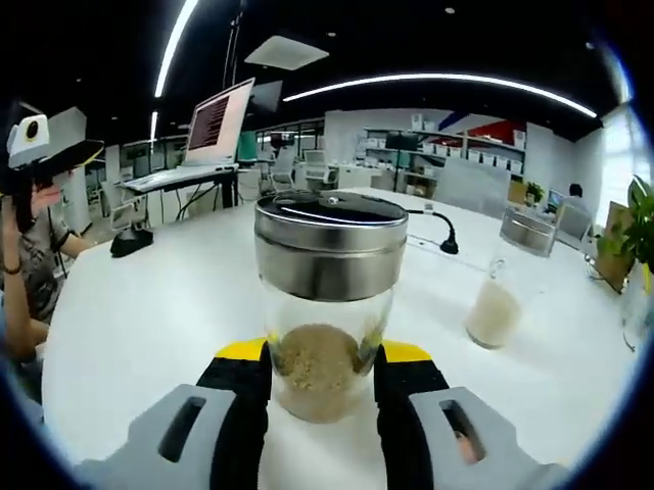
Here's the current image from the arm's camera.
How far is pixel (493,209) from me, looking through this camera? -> 91.8 centimeters
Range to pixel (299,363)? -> 7.6 centimeters
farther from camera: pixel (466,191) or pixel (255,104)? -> pixel (255,104)
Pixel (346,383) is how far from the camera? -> 7.9 centimeters
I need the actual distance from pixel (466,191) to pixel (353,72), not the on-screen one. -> 372.4 centimeters
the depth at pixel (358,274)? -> 6.2 centimeters
